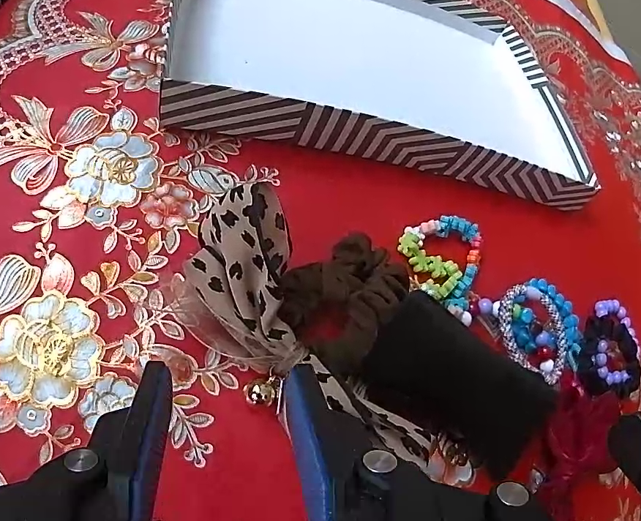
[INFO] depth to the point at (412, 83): 0.337 m.
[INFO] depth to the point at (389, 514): 0.068 m.
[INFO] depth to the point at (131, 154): 0.225 m.
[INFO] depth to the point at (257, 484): 0.173 m.
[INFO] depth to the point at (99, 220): 0.202 m.
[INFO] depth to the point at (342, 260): 0.220 m.
